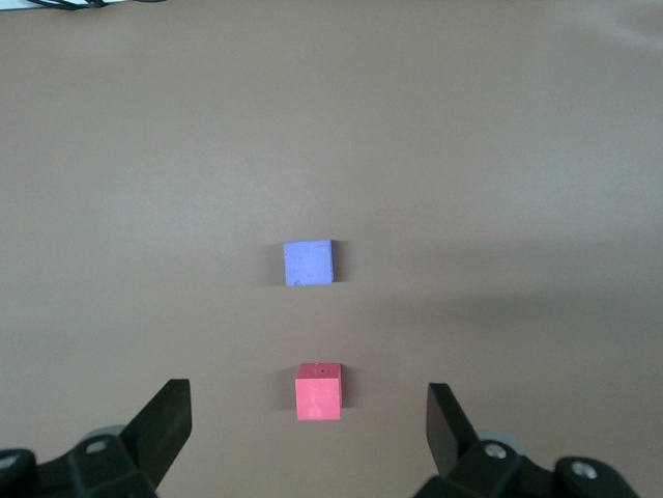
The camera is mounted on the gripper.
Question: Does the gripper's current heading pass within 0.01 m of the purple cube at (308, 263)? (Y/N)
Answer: N

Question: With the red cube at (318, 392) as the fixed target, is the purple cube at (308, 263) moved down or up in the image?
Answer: Down

